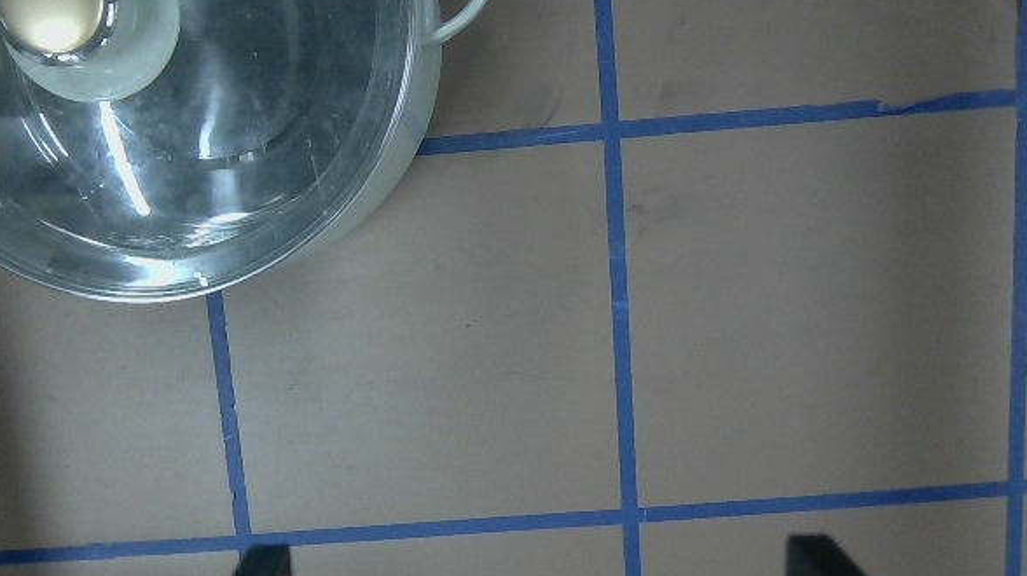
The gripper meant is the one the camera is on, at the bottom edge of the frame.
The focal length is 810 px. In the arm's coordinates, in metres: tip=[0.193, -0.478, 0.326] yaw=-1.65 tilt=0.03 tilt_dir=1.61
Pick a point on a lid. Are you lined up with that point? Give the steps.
Lid: at (159, 30)
Going straight down, the gripper lands at: (511, 302)
Offset right in the image ≈ -0.134 m
Offset up in the image ≈ 0.133 m
Image right, in the arm's axes = (cos(yaw), sin(yaw)) = (cos(-1.65), sin(-1.65)) = (-0.079, -0.997)
Image up, in the arm's axes = (-sin(yaw), cos(yaw)) = (0.997, -0.079)
Move = offset right * image right + offset up * image up = -0.134 * (-0.079, -0.997) + 0.133 * (0.997, -0.079) = (0.143, 0.123) m
New position = tip + move = (0.193, -0.478) + (0.143, 0.123) = (0.336, -0.355) m
Length of the move = sqrt(0.143^2 + 0.123^2) = 0.189 m
Lined up (within 0.02 m)? 0.189 >= 0.02, so no
